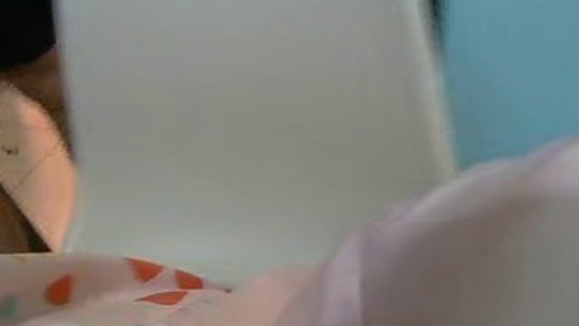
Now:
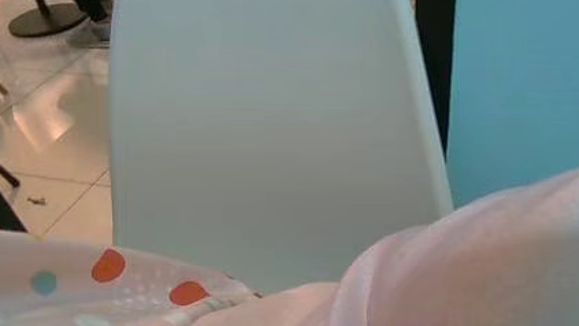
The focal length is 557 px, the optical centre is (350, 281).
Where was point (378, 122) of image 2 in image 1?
[329, 7]
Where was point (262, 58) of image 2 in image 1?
out of view
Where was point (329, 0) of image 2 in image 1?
out of view
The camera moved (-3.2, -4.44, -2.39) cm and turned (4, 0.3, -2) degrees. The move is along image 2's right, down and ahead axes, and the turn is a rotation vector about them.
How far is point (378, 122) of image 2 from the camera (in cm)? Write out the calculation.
Match in image 1: (329, 7)
Lens distortion: small
Without the rotation = (329, 7) rotated by (-4, -0.3, 2) degrees = (335, 53)
Shift in y = 53 − 122 = -69 px
Pixels from centre = 53 − 281 = -228 px
Depth = (focal length × move down − pixels from centre × move ahead) ÷ shift = (557 × (-4.44) − (-228) × (-2.39)) ÷ (-69) = (-2473.08 − 544.92) ÷ (-69) = -3018 ÷ (-69) = 43.7 cm
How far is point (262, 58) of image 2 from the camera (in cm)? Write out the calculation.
Match in image 1: out of view, so can't triangulate
Depth ≈ 45.1 cm
